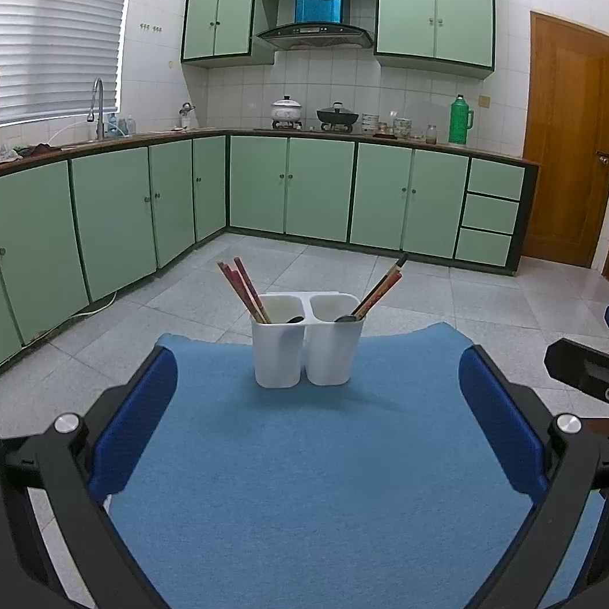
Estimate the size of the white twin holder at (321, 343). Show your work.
True size ≈ 14.3 cm
Opposite edges: (253, 341), (360, 338)
Size in the image = √((360 − 253)² + (341 − 338)²) = 107 px
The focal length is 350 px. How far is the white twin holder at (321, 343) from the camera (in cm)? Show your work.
Distance = focal length × true size ÷ size in the image = 350 × 14.3 ÷ 107 = 46.8 cm
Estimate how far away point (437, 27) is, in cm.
187.6
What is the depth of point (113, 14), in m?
1.632
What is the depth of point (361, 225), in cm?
240.8
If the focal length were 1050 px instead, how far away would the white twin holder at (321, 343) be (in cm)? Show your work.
Distance = focal length × true size ÷ size in the image = 1050 × 14.3 ÷ 107 = 140.3 cm
